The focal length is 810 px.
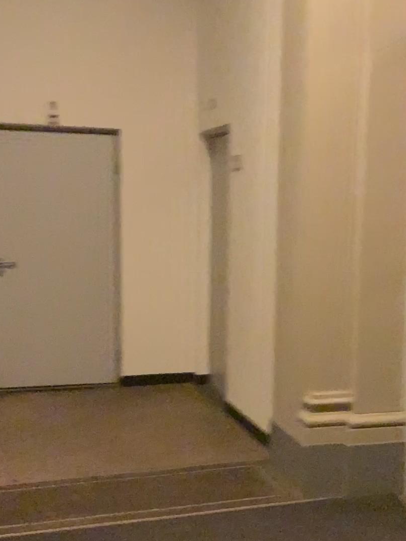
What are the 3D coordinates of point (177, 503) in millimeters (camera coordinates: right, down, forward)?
(-123, 1137, 3891)

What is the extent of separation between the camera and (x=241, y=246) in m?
4.95

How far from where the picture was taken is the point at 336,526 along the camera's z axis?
361 centimetres

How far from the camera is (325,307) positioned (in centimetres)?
401

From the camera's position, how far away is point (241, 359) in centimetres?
496

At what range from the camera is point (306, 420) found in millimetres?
3975

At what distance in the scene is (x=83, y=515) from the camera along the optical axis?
3719 millimetres

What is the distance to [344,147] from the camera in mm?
3883

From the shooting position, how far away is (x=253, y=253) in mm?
4677

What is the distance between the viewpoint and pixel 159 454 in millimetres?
4708

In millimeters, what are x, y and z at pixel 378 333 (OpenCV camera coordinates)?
(896, 322, 4070)
